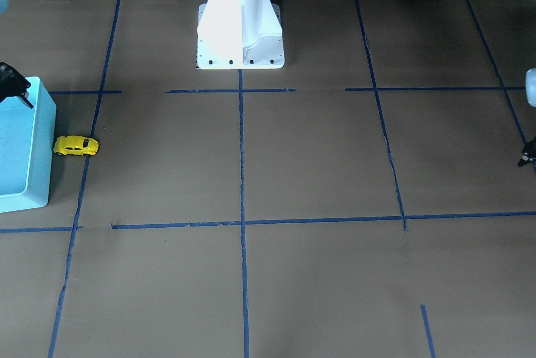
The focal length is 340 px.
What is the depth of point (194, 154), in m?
0.907
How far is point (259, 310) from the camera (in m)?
0.753
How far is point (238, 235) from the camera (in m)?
0.819
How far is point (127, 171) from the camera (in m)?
0.877
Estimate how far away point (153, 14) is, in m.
1.107
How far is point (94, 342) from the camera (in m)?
0.717
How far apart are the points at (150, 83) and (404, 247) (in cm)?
82.1
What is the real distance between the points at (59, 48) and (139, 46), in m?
0.231
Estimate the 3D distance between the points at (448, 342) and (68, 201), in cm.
93.9
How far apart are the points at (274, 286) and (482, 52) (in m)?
0.996
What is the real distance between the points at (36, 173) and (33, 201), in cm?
6.4
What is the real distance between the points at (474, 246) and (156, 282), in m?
0.764
